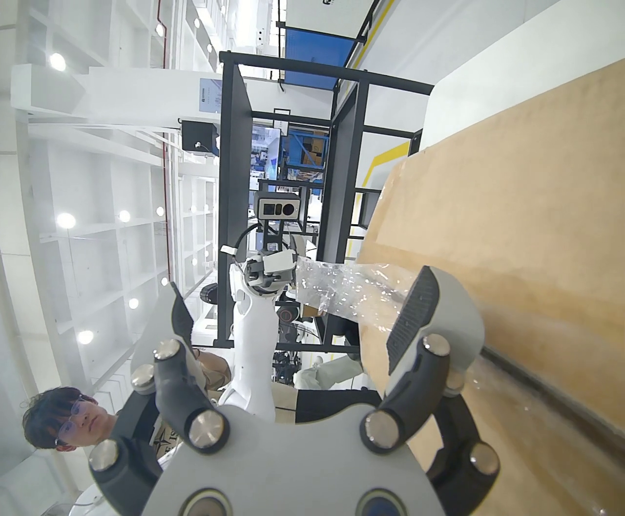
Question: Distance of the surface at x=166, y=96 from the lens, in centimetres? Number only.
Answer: 284.2

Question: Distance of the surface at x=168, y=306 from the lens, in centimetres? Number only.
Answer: 9.6

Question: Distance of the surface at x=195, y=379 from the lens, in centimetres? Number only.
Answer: 7.1

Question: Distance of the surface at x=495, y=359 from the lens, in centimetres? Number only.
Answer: 10.3

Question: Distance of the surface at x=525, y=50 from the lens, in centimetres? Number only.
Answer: 25.6

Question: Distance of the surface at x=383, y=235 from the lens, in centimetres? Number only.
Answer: 24.1

